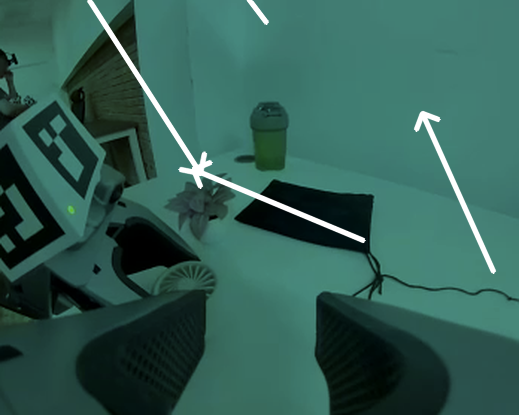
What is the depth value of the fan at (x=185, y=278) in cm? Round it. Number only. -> 20
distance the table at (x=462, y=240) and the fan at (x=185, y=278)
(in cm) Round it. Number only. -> 37
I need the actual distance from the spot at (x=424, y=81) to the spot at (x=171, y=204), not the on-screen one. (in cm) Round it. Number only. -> 52
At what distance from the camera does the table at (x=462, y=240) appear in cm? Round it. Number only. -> 27
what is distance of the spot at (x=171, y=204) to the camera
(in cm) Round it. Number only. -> 28
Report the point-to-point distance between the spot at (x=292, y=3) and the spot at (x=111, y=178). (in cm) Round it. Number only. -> 61
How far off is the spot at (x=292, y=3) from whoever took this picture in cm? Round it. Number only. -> 44
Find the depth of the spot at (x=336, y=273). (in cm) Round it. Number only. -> 25
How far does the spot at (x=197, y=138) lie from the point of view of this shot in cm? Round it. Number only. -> 64
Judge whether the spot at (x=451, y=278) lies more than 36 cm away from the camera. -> no
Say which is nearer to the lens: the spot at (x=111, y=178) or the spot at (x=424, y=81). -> spot at (x=111, y=178)
